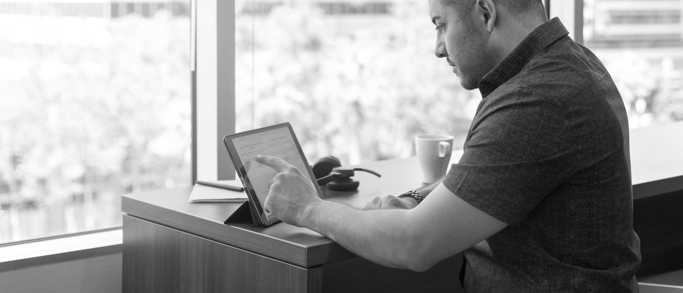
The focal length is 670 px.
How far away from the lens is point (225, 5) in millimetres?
2078

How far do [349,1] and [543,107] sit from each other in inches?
67.9

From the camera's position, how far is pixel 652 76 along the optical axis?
387cm

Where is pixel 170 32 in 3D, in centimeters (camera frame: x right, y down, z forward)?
(-55, -37, 214)

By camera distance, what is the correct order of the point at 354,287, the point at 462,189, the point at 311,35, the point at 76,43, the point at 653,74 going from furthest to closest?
the point at 653,74, the point at 311,35, the point at 76,43, the point at 354,287, the point at 462,189

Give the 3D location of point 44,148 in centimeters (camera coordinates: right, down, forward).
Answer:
(-86, 1, 193)

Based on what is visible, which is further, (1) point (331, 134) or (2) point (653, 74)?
(2) point (653, 74)

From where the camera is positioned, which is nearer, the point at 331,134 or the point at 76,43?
the point at 76,43

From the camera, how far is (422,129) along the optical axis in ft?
9.66

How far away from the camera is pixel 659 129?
2664 millimetres

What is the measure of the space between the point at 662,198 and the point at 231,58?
160cm

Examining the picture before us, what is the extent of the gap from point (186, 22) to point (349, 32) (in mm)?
737

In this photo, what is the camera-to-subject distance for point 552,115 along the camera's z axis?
3.37 feet

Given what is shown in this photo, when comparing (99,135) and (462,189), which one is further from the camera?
(99,135)

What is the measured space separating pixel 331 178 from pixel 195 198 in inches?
13.3

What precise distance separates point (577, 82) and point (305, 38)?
158cm

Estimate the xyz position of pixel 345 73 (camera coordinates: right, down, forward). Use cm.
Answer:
(1, -29, 266)

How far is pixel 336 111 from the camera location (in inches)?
104

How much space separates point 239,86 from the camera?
86.5 inches

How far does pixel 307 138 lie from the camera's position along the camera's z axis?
2562 mm

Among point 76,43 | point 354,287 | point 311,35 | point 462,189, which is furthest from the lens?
point 311,35

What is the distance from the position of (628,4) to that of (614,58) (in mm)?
366

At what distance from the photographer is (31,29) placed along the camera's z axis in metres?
1.88
